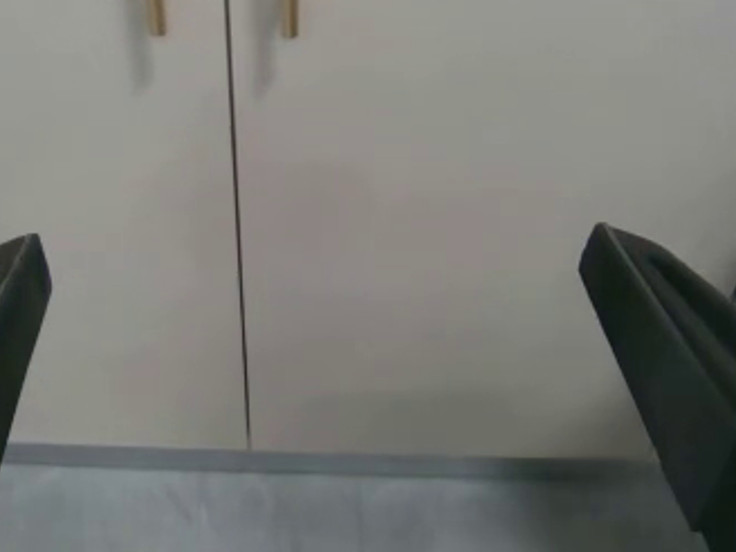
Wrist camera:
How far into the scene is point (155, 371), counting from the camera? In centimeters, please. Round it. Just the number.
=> 62
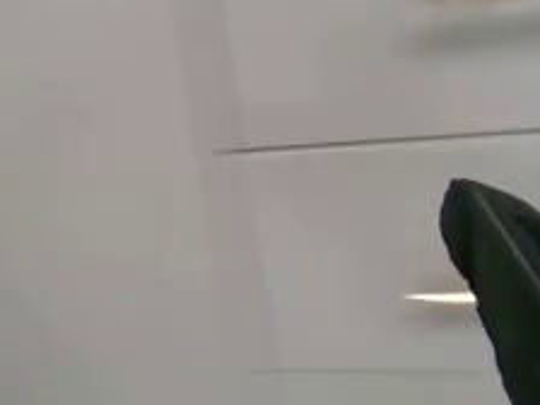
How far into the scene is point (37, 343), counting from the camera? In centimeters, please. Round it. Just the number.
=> 67
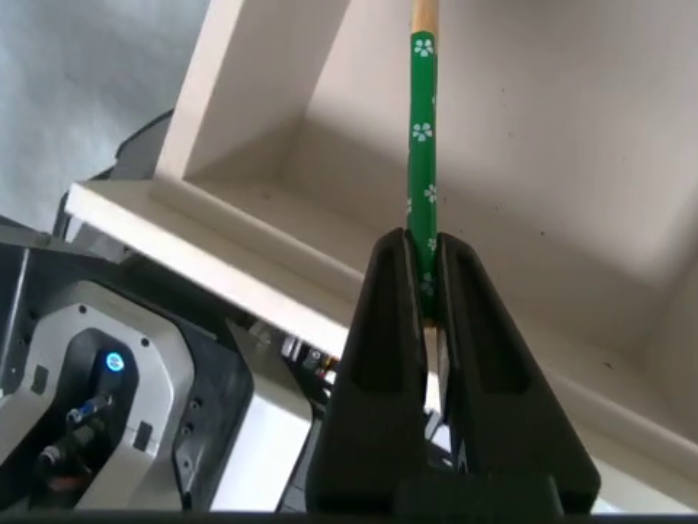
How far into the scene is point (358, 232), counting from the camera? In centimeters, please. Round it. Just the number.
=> 37
